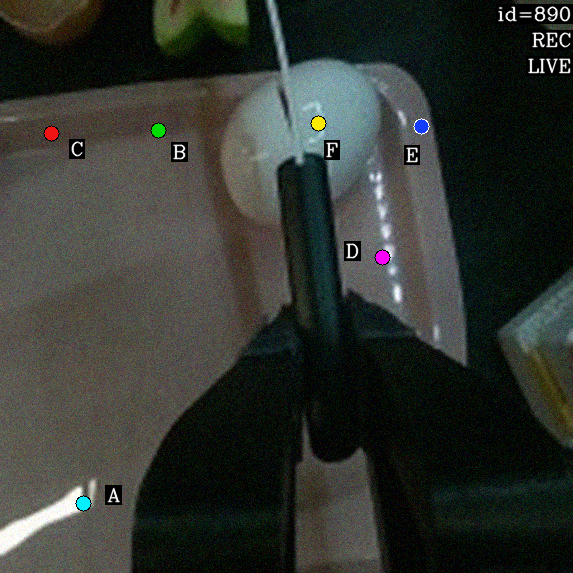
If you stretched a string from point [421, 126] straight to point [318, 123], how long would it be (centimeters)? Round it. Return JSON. {"answer_cm": 5}
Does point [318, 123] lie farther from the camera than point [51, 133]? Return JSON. {"answer": false}
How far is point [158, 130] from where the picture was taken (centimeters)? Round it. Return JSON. {"answer_cm": 21}
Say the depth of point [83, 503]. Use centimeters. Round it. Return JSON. {"answer_cm": 20}
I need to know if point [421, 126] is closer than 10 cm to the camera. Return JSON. {"answer": false}
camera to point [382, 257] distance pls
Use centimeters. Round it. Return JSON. {"answer_cm": 21}
